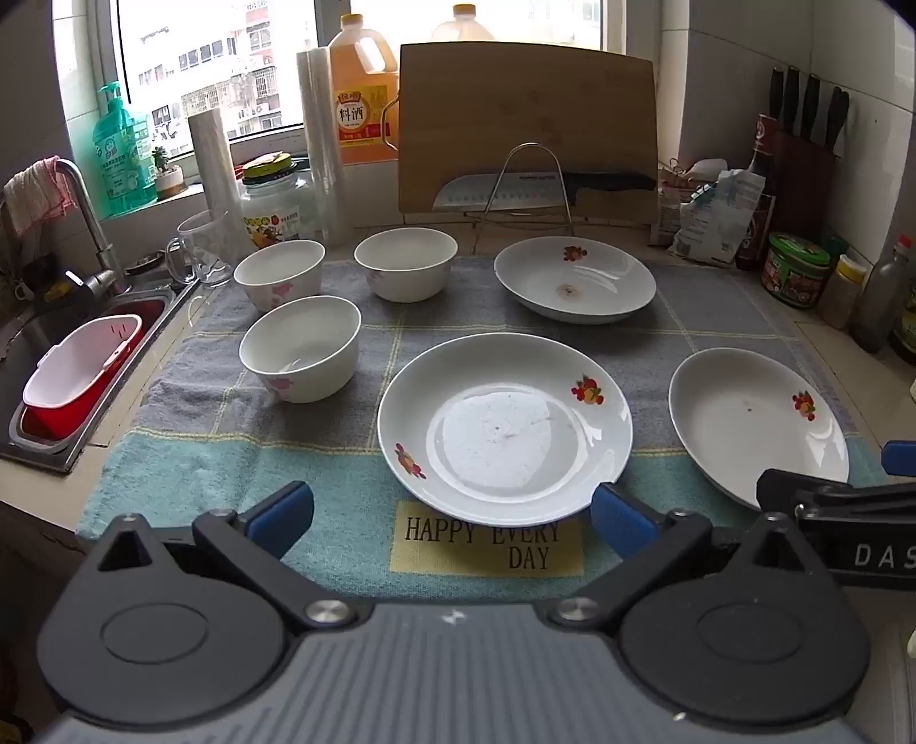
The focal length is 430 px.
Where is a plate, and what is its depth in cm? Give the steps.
Pixel: (501, 430)
Opposite edges: (378, 429), (632, 429)
Size in pixels = 632 − 378 = 254 px
Physical size ≈ 17.9 cm
Depth = focal length × physical size / size in pixels = 430 × 17.9 / 254 = 30.3 cm
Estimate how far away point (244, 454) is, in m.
0.31
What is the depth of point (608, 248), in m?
0.49
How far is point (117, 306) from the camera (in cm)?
54.6
